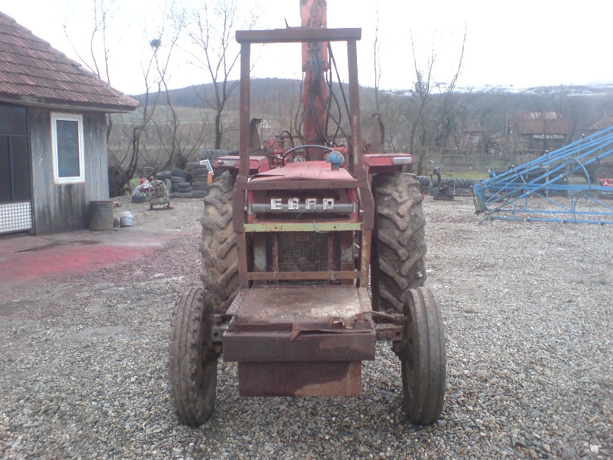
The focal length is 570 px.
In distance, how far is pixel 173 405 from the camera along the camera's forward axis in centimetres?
339

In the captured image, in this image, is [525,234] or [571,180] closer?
[525,234]

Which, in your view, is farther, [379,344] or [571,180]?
[571,180]

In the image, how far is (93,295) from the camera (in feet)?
22.8

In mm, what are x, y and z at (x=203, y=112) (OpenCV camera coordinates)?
(-5025, -5743, 27859)

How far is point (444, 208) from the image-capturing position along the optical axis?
16.2 m

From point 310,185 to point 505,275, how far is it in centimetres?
506

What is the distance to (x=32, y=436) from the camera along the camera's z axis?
3521 millimetres

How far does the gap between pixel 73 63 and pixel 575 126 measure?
123 feet

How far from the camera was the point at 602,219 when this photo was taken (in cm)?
1381

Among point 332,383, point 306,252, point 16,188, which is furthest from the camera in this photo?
point 16,188

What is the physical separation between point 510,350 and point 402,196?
163cm

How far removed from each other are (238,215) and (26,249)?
289 inches

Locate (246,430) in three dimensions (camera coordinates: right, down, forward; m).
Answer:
(-0.37, 1.26, 3.57)

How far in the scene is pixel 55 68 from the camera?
11.9 meters

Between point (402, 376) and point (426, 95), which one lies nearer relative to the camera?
point (402, 376)

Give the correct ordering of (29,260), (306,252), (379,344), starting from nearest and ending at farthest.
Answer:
(306,252) → (379,344) → (29,260)

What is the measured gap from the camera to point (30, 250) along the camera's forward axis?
9758 mm

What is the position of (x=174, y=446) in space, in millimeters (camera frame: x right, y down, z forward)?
(-780, 1281, 3381)

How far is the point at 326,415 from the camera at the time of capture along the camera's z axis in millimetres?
3748

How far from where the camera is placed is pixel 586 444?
3.40m

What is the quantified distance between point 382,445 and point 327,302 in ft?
3.09

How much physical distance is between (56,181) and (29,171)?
0.67m
